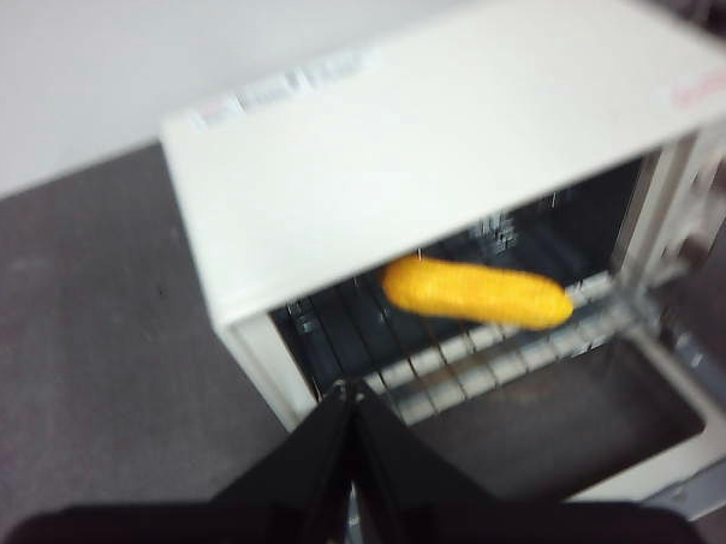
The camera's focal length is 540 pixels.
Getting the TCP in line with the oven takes 112 mm right and 42 mm up.
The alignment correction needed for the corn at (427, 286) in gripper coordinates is 49 mm right and 54 mm down.
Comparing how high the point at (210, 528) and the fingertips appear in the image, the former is lower.
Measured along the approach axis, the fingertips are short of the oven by 228 mm.
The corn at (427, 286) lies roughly 244 mm from the fingertips.
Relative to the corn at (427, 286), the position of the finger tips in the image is lower.
